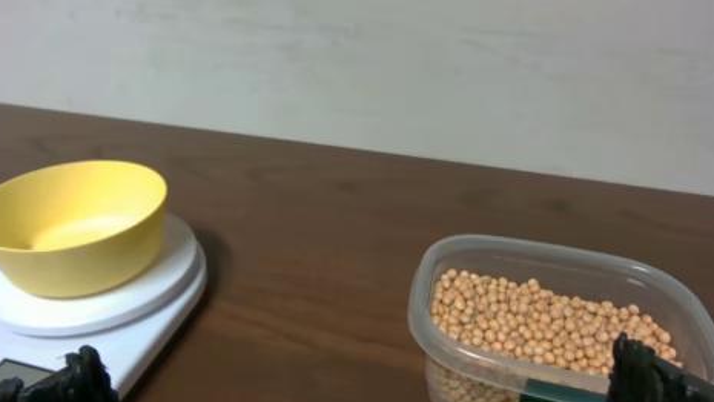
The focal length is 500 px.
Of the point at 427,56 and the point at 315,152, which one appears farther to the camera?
the point at 315,152

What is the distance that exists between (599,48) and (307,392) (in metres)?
0.453

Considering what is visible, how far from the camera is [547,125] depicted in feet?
1.862

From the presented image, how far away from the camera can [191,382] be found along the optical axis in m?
0.298

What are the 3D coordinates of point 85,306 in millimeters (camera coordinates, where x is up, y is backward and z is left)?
(-65, -300, 167)

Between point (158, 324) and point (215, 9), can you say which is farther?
point (215, 9)

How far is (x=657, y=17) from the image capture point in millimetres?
500

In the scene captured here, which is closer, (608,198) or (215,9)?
(608,198)

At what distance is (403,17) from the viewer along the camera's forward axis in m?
0.552

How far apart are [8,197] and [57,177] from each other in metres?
0.034

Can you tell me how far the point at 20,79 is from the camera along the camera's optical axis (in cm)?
69.3

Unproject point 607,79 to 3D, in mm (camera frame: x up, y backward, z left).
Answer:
(129, -533, -265)

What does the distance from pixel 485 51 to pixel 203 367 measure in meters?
0.430

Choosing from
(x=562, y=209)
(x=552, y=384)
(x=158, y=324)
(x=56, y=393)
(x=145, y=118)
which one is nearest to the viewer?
(x=56, y=393)

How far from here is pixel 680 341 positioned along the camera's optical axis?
0.280 m

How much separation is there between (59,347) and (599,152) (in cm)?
55.0

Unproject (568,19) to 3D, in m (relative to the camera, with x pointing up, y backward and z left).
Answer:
(0.186, -0.518, -0.217)

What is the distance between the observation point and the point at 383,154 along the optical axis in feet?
2.023

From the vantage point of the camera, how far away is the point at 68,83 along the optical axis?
68.1 centimetres

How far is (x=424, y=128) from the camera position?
23.62 inches

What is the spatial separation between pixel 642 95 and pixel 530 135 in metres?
0.118

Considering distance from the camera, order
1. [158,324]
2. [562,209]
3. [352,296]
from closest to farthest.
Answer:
[158,324]
[352,296]
[562,209]

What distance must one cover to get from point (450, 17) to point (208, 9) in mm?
282
